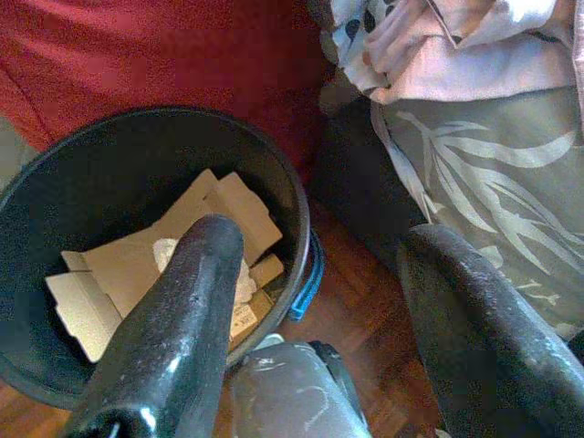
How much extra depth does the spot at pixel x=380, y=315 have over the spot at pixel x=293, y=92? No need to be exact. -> 11 cm.
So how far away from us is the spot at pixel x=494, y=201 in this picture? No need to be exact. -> 35 cm.
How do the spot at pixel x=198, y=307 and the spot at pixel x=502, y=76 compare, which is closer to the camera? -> The spot at pixel x=198, y=307.
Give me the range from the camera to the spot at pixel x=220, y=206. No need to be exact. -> 46 cm.
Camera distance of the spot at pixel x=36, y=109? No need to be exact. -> 35 cm.
